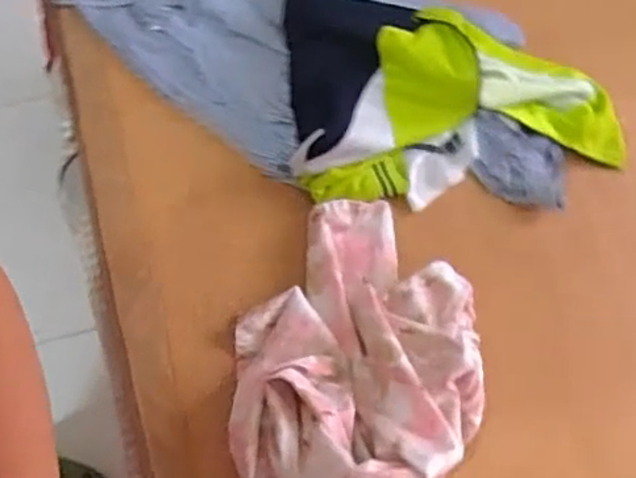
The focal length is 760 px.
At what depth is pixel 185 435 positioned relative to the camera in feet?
2.739

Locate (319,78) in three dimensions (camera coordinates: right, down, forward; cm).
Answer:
(0.1, -21.0, 98.3)

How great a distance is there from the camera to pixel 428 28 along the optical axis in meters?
0.939

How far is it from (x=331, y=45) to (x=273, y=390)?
1.496 ft

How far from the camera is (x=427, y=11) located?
3.269ft

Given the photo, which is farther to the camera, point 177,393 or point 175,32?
point 175,32

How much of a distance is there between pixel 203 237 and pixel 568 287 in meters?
0.448

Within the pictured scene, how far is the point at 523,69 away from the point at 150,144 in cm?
48.8

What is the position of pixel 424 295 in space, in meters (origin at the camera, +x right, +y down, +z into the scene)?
(0.121, 0.064, 0.882)

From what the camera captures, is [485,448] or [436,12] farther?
[436,12]

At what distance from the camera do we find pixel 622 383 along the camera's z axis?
913 millimetres

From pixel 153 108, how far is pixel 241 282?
0.845 feet

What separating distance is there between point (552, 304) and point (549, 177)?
0.540 feet

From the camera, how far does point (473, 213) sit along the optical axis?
975mm

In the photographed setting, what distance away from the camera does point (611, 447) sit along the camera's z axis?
89.0 cm

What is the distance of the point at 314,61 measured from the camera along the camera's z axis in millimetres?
988

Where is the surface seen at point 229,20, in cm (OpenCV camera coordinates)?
(-11.9, -29.3, 100.0)

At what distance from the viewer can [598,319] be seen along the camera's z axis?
0.938 m

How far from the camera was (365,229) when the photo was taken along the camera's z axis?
0.941m

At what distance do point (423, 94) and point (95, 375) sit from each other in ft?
2.292

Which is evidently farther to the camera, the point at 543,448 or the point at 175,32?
the point at 175,32
